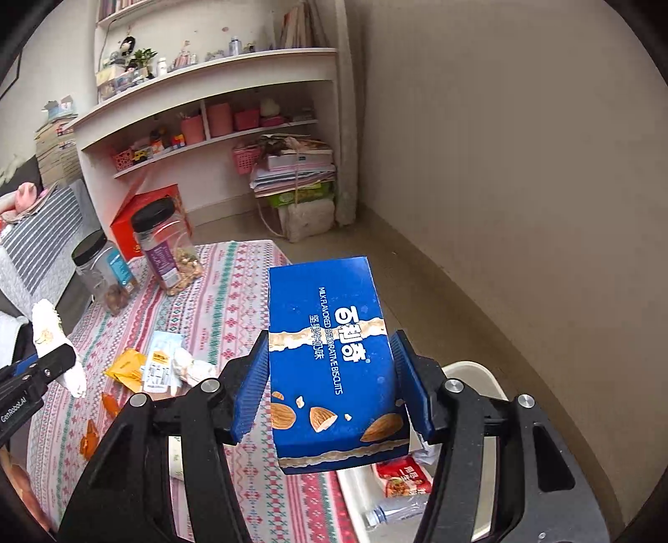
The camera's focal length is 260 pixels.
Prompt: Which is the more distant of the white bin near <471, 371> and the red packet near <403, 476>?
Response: The red packet is the more distant one.

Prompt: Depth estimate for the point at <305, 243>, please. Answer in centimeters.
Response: Looks like 100.4 cm.

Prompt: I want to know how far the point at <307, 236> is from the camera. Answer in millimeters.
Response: Roughly 1021 mm from the viewpoint.

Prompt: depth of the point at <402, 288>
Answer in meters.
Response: Around 0.785 m.

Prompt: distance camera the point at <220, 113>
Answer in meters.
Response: 0.839 m, roughly.

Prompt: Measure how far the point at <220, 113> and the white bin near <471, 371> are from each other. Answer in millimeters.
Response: Looks like 1165 mm.

